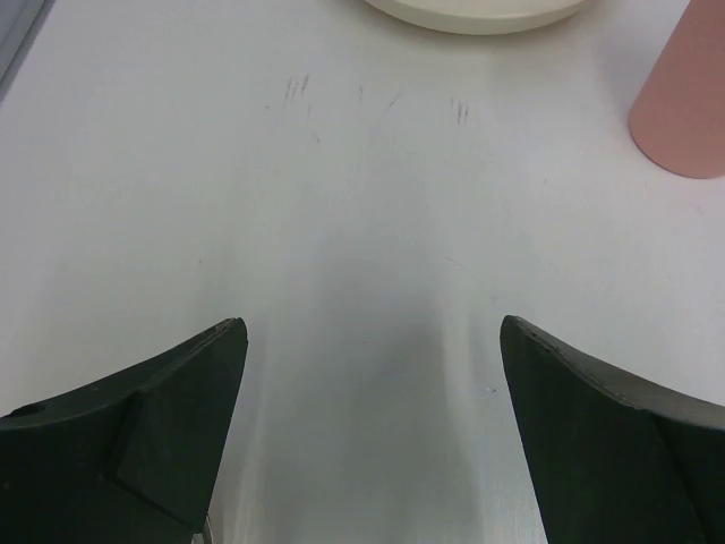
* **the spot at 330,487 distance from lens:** 16.7 centimetres
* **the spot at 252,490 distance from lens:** 16.7 centimetres
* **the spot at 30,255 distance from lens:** 20.9 centimetres
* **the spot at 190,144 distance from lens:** 23.5 centimetres
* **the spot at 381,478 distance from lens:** 16.8 centimetres
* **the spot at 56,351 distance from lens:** 18.9 centimetres
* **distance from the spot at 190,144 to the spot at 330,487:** 18.3 centimetres
